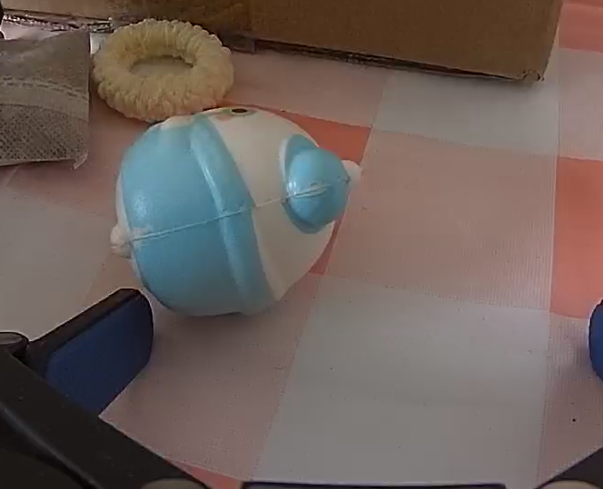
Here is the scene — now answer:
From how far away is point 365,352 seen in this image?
150mm

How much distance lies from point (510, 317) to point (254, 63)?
0.118 metres

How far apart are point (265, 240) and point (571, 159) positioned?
10.0 cm

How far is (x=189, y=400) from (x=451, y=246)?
0.242 feet

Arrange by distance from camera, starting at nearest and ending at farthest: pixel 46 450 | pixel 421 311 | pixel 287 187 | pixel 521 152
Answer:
pixel 46 450
pixel 287 187
pixel 421 311
pixel 521 152

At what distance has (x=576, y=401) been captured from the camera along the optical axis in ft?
0.447

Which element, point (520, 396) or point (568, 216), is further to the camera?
point (568, 216)

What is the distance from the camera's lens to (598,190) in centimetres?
17.3

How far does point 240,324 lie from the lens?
0.155 m

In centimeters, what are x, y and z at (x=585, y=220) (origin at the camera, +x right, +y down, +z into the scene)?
(7.4, -0.5, 16.8)

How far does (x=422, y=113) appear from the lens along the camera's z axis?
0.199m

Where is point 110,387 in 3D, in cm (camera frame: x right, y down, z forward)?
(-3.8, 2.9, 12.8)

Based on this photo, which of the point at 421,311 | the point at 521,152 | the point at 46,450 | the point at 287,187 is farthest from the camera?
the point at 521,152

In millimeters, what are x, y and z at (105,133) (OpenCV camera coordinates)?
(-59, -32, 195)

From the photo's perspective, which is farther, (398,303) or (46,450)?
(398,303)

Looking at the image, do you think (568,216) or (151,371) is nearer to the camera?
(151,371)

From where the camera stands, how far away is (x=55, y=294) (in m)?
0.161

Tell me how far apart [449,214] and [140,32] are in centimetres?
11.4

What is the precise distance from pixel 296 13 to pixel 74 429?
15.7 centimetres

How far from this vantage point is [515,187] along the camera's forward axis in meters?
0.178

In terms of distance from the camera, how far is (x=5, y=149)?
17.6 cm

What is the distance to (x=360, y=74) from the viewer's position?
0.211 meters

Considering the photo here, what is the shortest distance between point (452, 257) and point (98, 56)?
12.4 cm
